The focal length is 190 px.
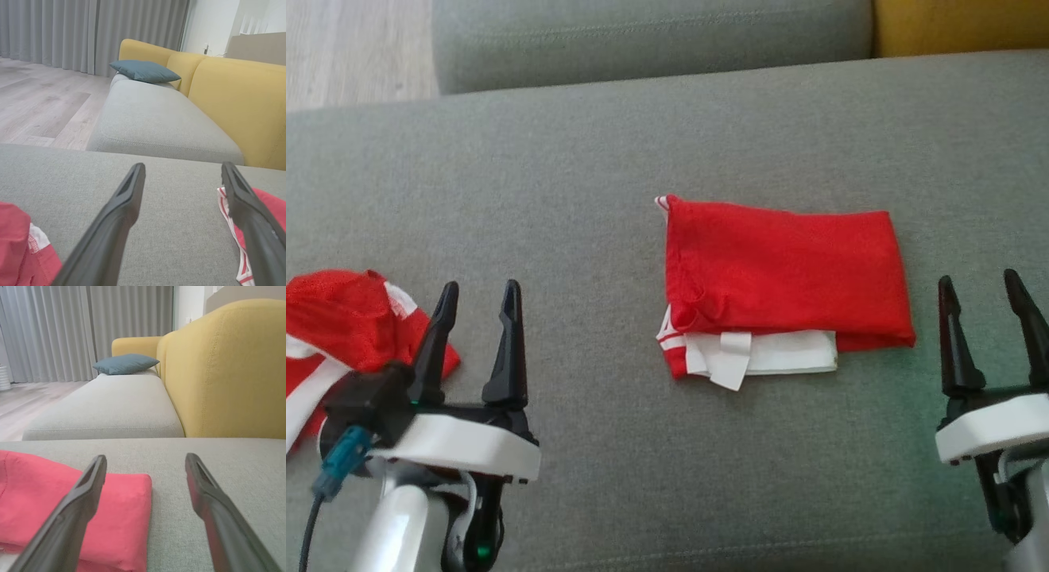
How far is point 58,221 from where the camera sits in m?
0.26

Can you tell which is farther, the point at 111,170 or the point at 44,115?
the point at 44,115

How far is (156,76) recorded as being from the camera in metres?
1.68

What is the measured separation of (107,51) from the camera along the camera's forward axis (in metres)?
3.52

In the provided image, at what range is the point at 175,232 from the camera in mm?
258

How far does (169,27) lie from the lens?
3.39m

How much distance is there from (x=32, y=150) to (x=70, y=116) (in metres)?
1.27

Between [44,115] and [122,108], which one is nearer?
[122,108]

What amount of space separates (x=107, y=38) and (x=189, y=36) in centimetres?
138.7

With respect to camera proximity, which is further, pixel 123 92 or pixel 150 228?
pixel 123 92

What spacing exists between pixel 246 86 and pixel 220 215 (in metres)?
0.72

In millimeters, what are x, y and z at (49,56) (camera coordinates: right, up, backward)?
(-1494, 1410, -3512)

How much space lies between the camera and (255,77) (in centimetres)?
76.3

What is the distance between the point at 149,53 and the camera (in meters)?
2.70

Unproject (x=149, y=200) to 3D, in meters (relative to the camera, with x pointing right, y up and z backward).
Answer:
(0.011, -0.091, -0.309)

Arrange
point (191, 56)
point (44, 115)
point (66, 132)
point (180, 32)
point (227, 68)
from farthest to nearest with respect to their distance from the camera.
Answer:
point (180, 32)
point (191, 56)
point (44, 115)
point (66, 132)
point (227, 68)

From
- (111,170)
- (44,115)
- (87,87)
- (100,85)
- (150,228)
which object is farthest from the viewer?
(100,85)

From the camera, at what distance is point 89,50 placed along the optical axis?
136.61 inches

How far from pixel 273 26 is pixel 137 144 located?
1694 millimetres

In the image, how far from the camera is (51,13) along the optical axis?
3.27 m

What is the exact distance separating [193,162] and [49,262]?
14.06 inches

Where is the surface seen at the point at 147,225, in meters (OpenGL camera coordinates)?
(0.006, -0.113, -0.265)

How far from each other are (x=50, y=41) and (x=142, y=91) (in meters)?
2.99
